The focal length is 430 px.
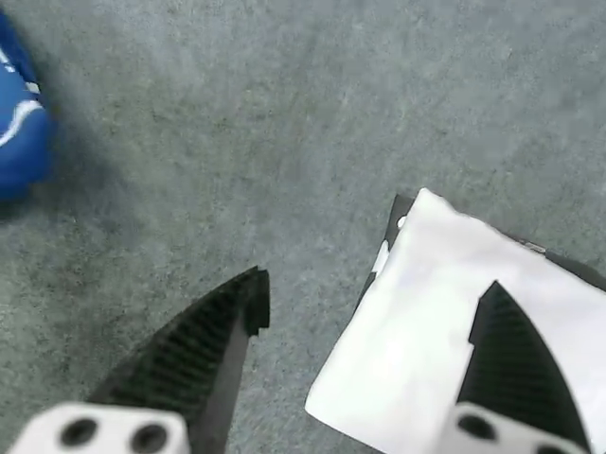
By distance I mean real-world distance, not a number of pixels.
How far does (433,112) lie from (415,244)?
0.294ft

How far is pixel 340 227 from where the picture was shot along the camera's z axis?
0.905ft

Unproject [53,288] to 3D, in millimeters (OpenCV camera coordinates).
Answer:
(-147, 40, 261)

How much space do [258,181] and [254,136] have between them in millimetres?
28

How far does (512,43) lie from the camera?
0.283 metres

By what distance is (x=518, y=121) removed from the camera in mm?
285

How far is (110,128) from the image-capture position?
260mm

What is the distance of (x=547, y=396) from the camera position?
0.273 ft

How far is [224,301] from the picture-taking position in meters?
0.116

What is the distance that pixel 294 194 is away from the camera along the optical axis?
272 millimetres

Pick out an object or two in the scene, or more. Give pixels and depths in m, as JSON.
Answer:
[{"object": "blue shirt", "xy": [16, 123], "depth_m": 0.189}, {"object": "white shirt", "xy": [445, 312], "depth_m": 0.262}]

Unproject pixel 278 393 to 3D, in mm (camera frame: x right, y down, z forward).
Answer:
(-12, 110, 277)

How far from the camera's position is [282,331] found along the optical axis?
10.83 inches

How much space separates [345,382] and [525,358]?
6.78 inches

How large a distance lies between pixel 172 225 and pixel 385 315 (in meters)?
0.141
